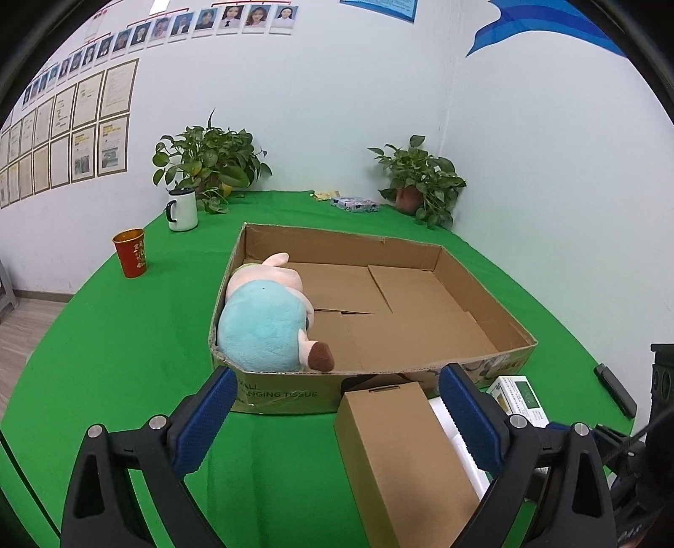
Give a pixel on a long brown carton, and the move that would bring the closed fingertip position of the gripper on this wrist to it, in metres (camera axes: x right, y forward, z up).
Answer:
(400, 455), offset (0.052, 0.046, -0.100)

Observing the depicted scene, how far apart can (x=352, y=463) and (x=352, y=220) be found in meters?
0.844

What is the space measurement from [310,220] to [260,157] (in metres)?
0.549

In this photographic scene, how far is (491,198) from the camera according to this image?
85.3cm

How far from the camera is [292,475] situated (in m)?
0.200

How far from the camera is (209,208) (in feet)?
2.620

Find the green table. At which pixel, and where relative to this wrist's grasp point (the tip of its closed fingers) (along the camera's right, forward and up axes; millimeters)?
(126, 337), offset (-323, 160, -35)

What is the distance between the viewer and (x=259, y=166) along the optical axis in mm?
1011

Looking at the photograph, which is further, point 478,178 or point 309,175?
point 309,175

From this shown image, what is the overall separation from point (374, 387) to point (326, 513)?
0.138 meters

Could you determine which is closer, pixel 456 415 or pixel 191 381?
pixel 456 415

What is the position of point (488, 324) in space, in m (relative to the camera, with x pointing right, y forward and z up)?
(0.279, 0.415, -0.062)

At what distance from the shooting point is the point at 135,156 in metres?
0.898

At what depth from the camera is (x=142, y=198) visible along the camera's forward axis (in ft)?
3.399

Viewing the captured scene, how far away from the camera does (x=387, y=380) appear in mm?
245

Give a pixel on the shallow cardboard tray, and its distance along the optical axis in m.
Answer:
(475,291), 0.457 m

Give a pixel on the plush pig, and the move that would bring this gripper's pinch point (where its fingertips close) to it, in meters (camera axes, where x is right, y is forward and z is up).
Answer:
(269, 320), offset (-0.063, 0.102, 0.008)

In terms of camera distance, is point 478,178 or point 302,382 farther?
point 478,178

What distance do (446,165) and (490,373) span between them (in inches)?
42.18

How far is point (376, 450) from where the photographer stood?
0.179 m

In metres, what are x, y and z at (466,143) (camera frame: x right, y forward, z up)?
(0.603, 0.950, 0.693)
